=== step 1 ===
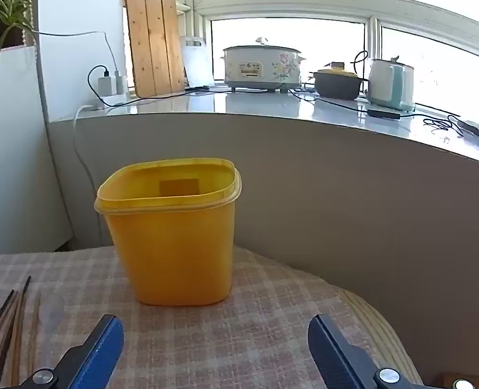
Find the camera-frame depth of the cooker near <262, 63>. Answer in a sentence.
The range from the camera to the cooker near <262, 63> is 79.2cm.
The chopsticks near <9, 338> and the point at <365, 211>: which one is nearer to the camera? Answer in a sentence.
Between the chopsticks near <9, 338> and the point at <365, 211>, the lens is nearest to the chopsticks near <9, 338>.
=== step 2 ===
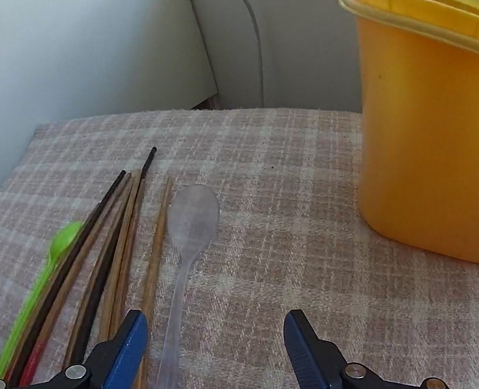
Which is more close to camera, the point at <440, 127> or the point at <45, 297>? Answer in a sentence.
In the depth comparison of the point at <440, 127> and the point at <45, 297>, the closer one is the point at <440, 127>.
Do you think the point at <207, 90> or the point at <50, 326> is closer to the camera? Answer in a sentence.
Depth-wise, of the point at <207, 90> and the point at <50, 326>, the nearer is the point at <50, 326>.
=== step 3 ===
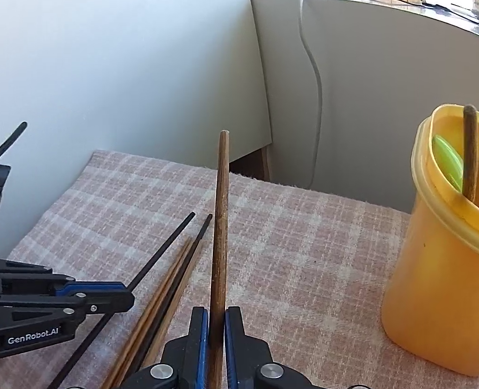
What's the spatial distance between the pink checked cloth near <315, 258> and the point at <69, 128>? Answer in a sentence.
The segment joining the pink checked cloth near <315, 258> and the point at <69, 128> has a length of 37.7cm.
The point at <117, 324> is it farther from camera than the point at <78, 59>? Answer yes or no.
No.
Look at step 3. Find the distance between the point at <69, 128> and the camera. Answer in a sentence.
The point at <69, 128> appears at a camera distance of 36.9cm.
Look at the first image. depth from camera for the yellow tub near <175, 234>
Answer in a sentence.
The camera is separated from the yellow tub near <175, 234> by 25.4cm.
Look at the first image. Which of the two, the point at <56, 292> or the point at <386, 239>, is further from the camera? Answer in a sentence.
Of the point at <56, 292> and the point at <386, 239>, the one sitting further away is the point at <386, 239>.
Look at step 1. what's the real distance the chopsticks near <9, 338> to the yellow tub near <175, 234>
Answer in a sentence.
The chopsticks near <9, 338> and the yellow tub near <175, 234> sit about 24.6cm from each other.
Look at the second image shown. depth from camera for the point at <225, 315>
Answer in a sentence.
Along the camera's viewing axis, the point at <225, 315> is 14.9cm out.
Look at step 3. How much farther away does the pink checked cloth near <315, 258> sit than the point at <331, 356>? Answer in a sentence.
From the viewpoint, the pink checked cloth near <315, 258> is farther than the point at <331, 356> by approximately 6.4cm.
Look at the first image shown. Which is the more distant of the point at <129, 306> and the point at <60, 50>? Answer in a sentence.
Comparing the point at <60, 50> and the point at <129, 306>, the more distant object is the point at <60, 50>.
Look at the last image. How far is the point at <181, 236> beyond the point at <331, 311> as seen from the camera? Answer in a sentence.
The extra depth of the point at <181, 236> over the point at <331, 311> is 7.6cm.
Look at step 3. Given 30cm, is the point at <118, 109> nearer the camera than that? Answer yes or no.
No.
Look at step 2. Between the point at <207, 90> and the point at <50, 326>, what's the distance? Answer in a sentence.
The Euclidean distance from the point at <207, 90> to the point at <50, 326> measures 51.4cm.
